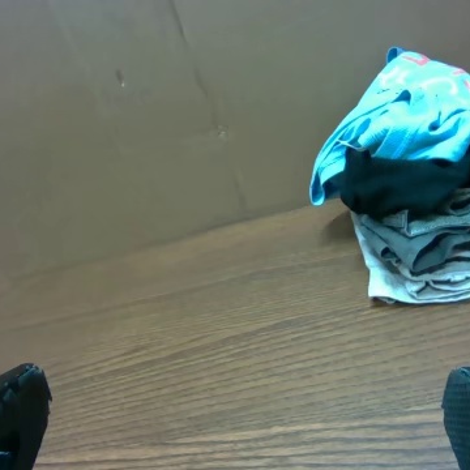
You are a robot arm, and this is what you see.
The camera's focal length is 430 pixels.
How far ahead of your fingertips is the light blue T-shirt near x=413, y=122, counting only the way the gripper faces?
28.9cm
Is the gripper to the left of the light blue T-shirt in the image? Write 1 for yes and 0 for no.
1
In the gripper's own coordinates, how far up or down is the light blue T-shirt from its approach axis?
0.9cm up
